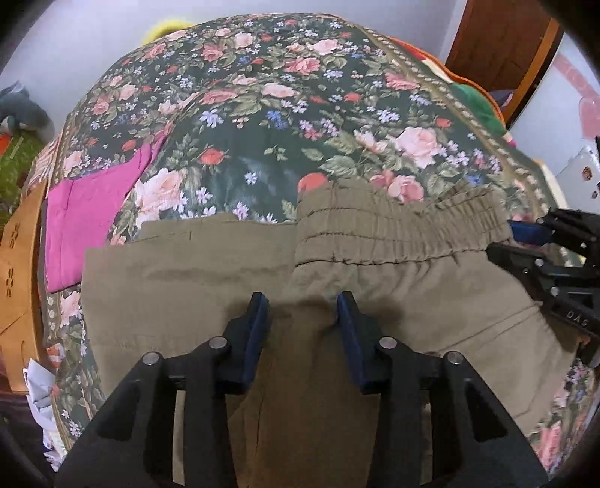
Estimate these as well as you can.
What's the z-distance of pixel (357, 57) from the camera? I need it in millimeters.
282mm

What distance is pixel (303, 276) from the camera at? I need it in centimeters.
12.2cm

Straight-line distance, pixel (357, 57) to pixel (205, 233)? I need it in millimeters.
366mm

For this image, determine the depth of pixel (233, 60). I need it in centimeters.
32.5cm

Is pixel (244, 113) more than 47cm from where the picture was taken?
no

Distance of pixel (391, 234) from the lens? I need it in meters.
0.131m

